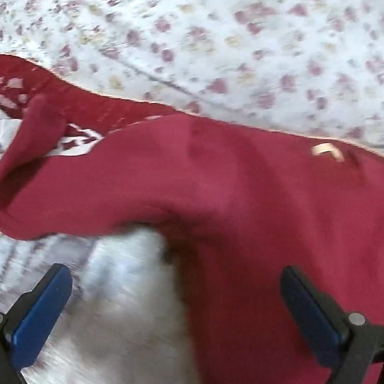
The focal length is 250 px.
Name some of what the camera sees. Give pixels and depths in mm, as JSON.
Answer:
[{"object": "red fleece garment", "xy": [259, 214], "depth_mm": 185}, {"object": "small cream neck label", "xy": [327, 149], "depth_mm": 299}]

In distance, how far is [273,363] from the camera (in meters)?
0.106

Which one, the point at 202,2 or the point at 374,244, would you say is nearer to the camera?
the point at 374,244

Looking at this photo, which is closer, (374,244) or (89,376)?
(89,376)

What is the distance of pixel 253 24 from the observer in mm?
321

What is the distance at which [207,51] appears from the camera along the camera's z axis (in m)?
0.340

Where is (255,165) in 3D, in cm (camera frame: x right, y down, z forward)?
(6.2, -2.5, 23.1)

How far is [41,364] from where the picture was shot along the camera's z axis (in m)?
0.097

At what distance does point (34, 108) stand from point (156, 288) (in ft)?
0.779

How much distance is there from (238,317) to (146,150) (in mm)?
135

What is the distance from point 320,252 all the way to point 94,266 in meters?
0.162

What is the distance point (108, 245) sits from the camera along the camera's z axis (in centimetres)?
17.2

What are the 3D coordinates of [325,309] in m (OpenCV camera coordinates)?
(0.049, 0.042, 0.072)

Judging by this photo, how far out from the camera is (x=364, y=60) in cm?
31.6

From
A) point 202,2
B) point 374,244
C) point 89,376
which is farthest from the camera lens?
point 202,2

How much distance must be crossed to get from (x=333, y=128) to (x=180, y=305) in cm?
37.8

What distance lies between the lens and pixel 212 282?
14.2cm

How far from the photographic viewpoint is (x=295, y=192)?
7.54 inches
